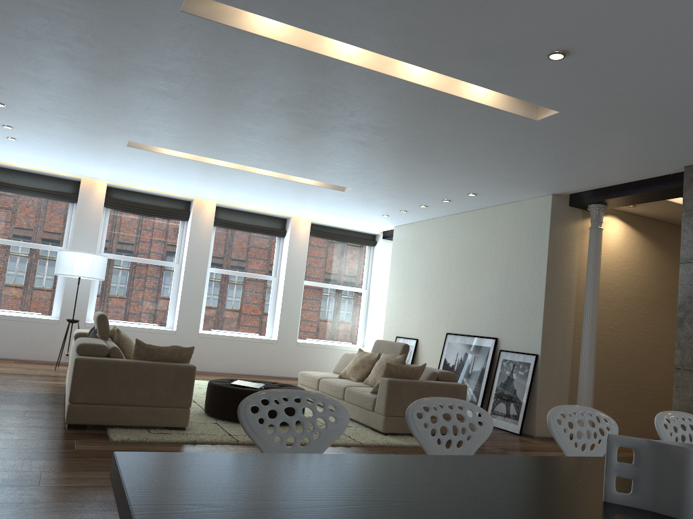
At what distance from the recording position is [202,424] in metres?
5.67

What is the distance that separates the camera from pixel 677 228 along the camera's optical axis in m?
8.48

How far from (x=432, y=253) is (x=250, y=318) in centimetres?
372

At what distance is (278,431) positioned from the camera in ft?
6.98

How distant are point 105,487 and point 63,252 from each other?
5978 millimetres

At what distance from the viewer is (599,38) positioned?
367cm

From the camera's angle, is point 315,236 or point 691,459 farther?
point 315,236

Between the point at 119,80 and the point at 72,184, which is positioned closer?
the point at 119,80

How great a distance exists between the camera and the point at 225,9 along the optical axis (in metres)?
4.03

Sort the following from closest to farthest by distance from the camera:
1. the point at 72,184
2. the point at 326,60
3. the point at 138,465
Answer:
the point at 138,465, the point at 326,60, the point at 72,184

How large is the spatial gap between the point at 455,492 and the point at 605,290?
7.13 m

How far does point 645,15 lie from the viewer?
3374mm

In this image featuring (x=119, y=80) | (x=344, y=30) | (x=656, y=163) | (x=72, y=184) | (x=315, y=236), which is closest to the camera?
(x=344, y=30)

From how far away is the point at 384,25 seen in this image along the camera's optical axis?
3.80 m

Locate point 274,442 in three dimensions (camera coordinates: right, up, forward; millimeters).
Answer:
(-254, -648, 2117)

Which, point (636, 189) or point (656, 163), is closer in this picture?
point (656, 163)

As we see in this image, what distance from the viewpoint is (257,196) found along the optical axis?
9715 mm

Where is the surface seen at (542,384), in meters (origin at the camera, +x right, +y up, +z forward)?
(2.38, -1.52, 7.30)

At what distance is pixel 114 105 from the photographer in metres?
5.95

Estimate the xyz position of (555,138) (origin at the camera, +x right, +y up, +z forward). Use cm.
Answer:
(193, 111, 553)

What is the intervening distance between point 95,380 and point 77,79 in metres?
2.65

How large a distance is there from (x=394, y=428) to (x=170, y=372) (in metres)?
2.33

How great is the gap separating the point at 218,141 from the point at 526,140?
11.1 ft
